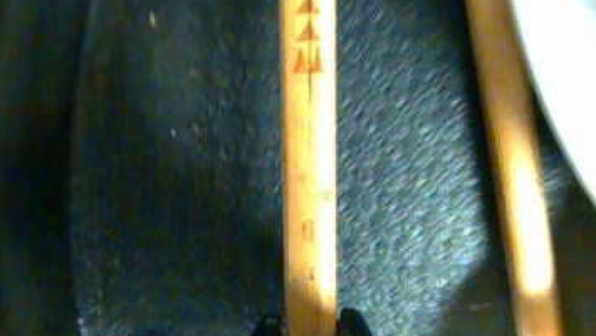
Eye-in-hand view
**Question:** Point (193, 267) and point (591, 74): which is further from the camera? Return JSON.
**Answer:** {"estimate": "point (193, 267)"}

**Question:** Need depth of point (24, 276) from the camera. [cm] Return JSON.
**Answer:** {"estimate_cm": 10}

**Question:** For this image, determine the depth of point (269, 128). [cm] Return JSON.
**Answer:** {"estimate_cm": 10}

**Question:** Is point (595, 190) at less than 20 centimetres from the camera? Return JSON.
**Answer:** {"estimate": true}

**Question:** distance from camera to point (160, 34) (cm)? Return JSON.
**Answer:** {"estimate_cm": 9}

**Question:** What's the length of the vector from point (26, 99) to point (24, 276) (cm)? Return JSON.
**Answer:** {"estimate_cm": 3}

